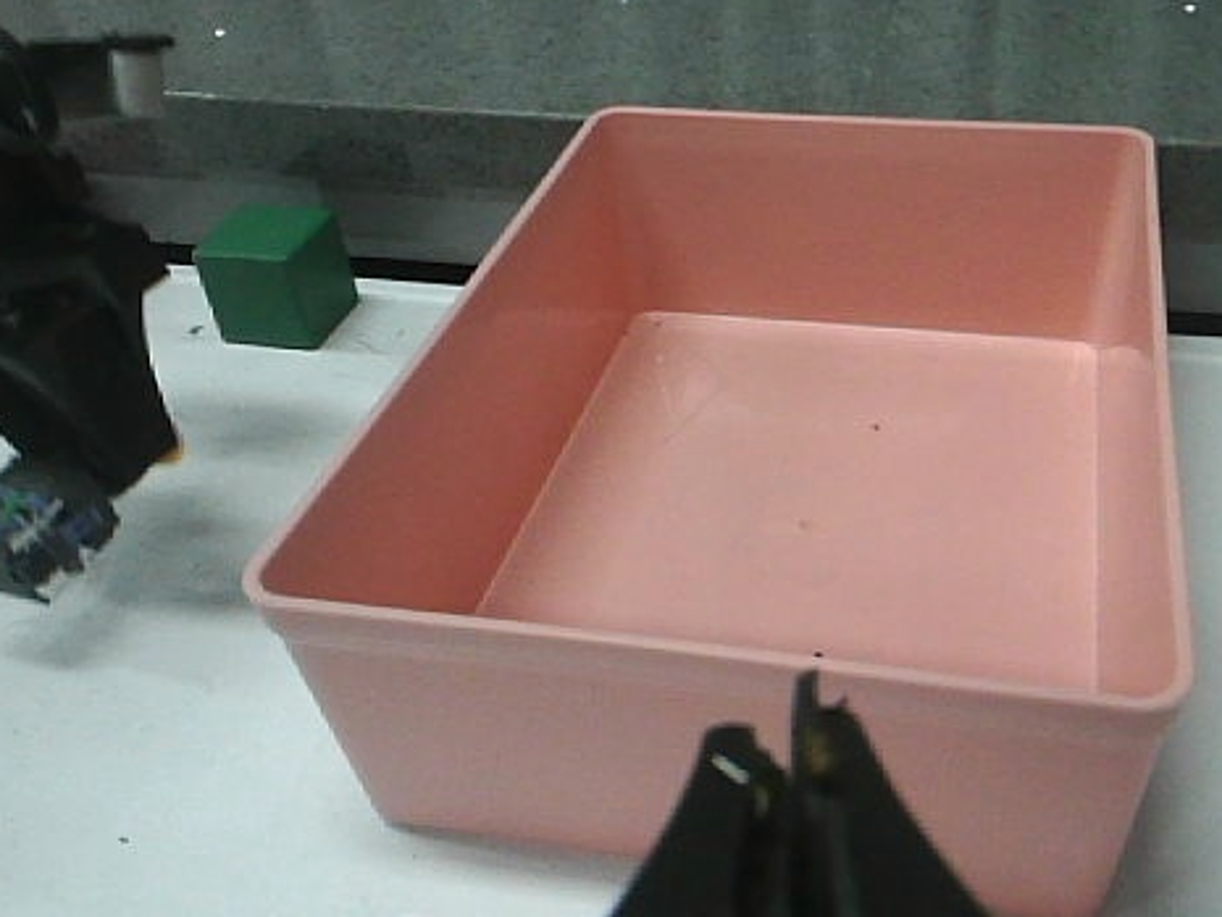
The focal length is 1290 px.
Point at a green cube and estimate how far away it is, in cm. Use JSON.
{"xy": [277, 274], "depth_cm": 59.3}
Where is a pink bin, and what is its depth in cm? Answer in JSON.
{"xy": [789, 392], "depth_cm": 56.9}
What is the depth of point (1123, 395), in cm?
47.0
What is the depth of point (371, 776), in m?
0.379
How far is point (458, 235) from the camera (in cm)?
65.1
